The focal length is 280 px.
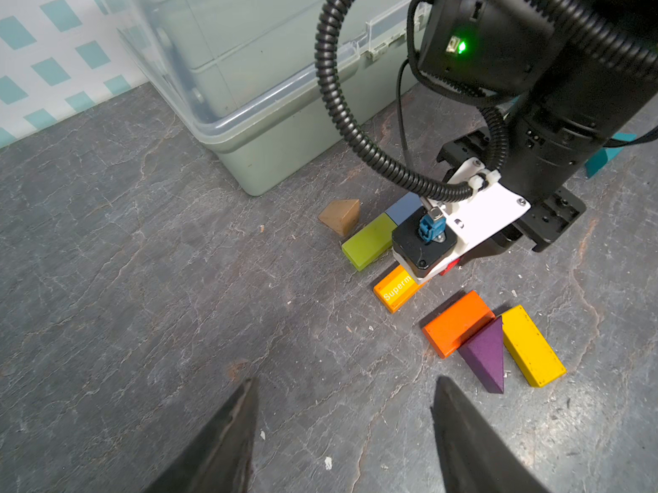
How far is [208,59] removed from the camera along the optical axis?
218 millimetres

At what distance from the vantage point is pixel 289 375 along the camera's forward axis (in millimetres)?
267

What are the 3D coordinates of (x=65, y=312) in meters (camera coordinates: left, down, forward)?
(0.279, 0.065, 0.317)

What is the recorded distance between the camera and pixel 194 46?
207 mm

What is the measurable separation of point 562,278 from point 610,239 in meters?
0.074

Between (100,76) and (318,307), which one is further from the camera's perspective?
(100,76)

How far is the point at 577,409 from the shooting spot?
23.0cm

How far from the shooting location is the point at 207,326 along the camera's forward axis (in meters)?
0.294

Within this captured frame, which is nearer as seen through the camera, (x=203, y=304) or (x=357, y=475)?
(x=357, y=475)

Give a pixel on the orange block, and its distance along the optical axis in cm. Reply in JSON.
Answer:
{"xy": [456, 323], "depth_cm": 25.3}

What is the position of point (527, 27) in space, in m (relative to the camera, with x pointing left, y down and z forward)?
(-0.082, -0.085, 0.110)

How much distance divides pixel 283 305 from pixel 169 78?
0.215 metres

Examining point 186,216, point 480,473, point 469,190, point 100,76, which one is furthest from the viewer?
point 100,76

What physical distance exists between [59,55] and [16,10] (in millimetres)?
55

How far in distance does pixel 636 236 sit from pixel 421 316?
24.7cm

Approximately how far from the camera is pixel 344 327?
0.278 meters

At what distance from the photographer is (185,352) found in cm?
28.6

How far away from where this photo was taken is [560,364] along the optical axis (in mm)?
231
